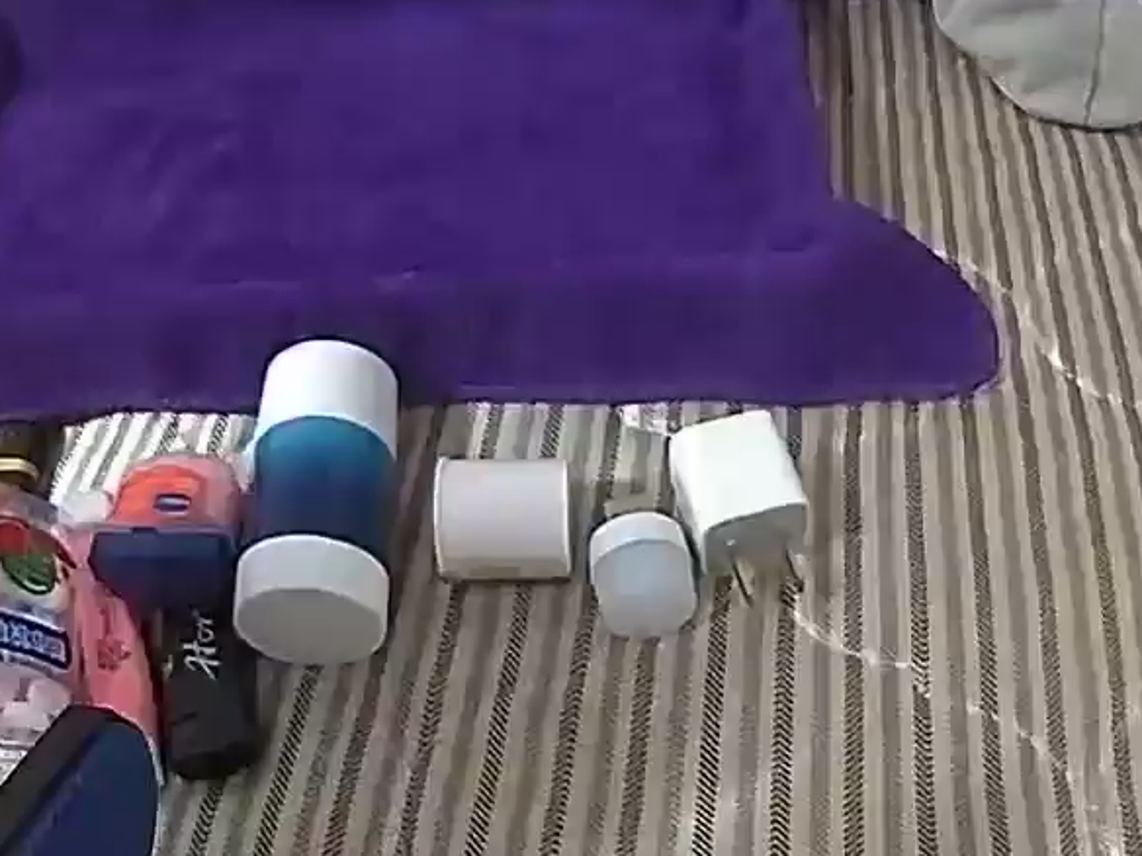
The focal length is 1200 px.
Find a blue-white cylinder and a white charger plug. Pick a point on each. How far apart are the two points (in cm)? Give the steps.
Blue-white cylinder: at (309, 505), depth ≈ 26.6 cm
White charger plug: at (742, 487), depth ≈ 27.7 cm
Gap in the image plane ≈ 9.9 cm
Depth gap = 27.7 − 26.6 = 1.1 cm
Total distance = √(gap in the image plane² + depth gap²) = √(9.9² + 1.1²) = 10.0 cm
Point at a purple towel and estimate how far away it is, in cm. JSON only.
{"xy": [354, 178], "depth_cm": 38.6}
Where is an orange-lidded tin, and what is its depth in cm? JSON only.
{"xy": [178, 513], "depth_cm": 26.8}
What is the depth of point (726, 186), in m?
0.378
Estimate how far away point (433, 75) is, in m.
0.423
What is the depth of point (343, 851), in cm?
24.1
